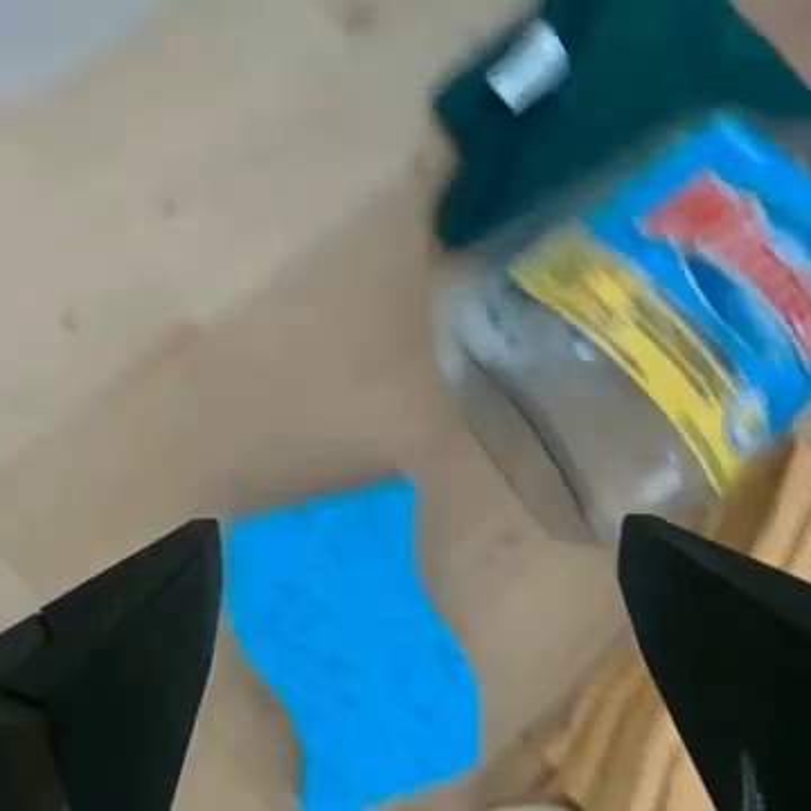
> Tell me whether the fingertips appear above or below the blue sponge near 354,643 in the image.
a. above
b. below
a
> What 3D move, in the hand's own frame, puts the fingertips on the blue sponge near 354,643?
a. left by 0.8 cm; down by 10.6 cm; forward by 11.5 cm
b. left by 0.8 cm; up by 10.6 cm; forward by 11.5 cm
a
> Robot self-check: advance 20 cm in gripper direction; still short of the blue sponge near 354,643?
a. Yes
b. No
b
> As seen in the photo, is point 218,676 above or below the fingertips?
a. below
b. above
a
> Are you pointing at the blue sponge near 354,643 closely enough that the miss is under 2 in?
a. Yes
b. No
b
